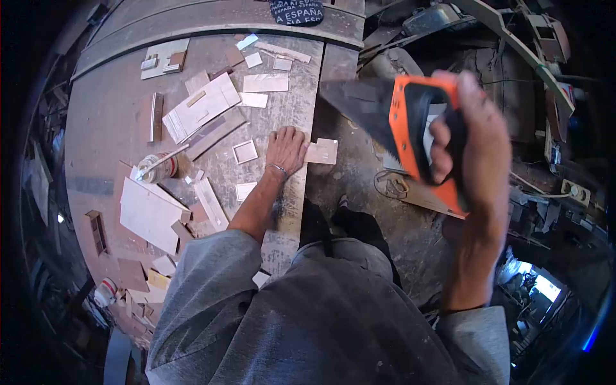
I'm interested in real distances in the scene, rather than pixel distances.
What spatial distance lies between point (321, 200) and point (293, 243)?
80.7cm

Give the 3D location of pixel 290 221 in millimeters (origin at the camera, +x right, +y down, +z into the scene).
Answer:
(-90, 68, 604)

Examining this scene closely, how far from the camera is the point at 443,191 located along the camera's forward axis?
159mm

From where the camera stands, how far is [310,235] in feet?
4.936

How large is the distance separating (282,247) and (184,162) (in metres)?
0.411

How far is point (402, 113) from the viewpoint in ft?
0.667

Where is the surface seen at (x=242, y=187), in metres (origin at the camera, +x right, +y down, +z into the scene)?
(-0.216, -0.034, 0.529)

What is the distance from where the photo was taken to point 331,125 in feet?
4.424

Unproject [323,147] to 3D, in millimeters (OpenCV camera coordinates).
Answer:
(13, -150, 561)

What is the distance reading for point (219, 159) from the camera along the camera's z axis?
50.5 centimetres

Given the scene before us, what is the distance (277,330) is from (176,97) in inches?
24.78

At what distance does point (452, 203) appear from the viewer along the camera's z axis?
5.97 inches

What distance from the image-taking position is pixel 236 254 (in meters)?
0.261

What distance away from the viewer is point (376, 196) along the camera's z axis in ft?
4.948

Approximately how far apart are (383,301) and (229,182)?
1.615 feet

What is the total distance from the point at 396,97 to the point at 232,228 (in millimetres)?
325

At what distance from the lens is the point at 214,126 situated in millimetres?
461

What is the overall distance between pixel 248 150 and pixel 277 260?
36.5 centimetres
